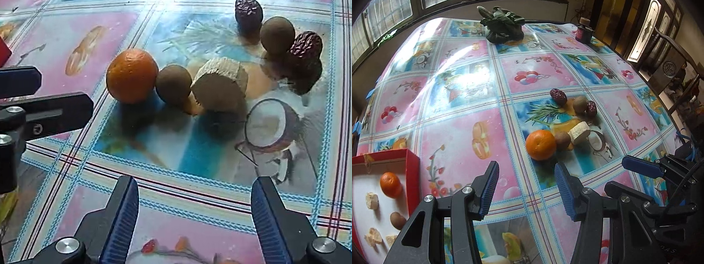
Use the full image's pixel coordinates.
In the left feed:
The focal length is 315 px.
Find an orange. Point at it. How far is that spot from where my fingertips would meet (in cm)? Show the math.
Where the fingertips would meet: pixel (192, 193), depth: about 12.9 cm
Orange: pixel (132, 76), depth: about 17.6 cm
Forward = object depth - fingertip depth = 17.6 - 12.9 = 4.7 cm
Right of the fingertips: about -3.4 cm
Down from the fingertips: about -5.4 cm
Total distance = sqrt(forward^2 + right^2 + down^2) = sqrt(4.7^2 + (-3.4)^2 + (-5.4)^2) = 7.9 cm
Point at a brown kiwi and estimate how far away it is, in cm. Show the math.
Position in the image: (173, 84)
Opposite edges: (166, 103), (181, 66)
Span in the image = sqrt((181 - 166)^2 + (103 - 66)^2) = 40 px
Actual span: about 2.3 cm
Distance from the camera = focal length * actual span / span in the image = 315 * 2.3 / 40 = 18.1 cm
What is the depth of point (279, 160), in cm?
15.2
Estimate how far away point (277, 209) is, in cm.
9.4
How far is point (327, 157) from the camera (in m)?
0.146
